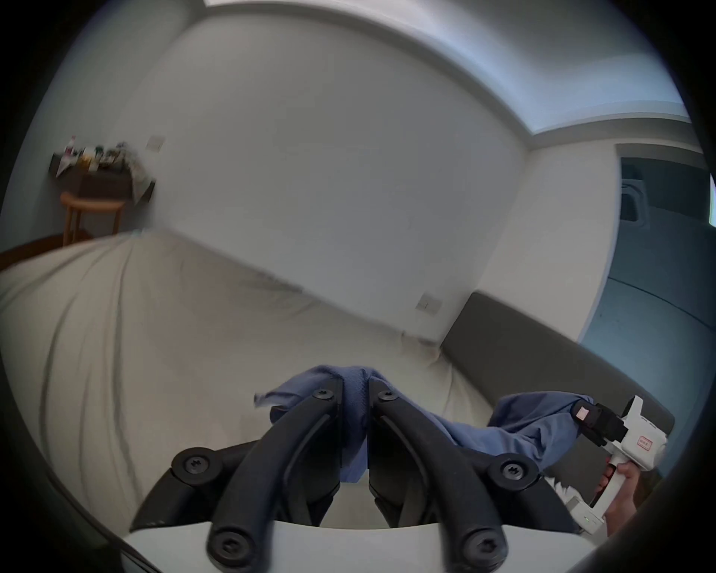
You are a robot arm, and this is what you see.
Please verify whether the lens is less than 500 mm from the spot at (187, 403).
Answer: Yep
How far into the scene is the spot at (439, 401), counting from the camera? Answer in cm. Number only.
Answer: 72.8
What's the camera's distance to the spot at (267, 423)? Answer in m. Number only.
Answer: 0.344
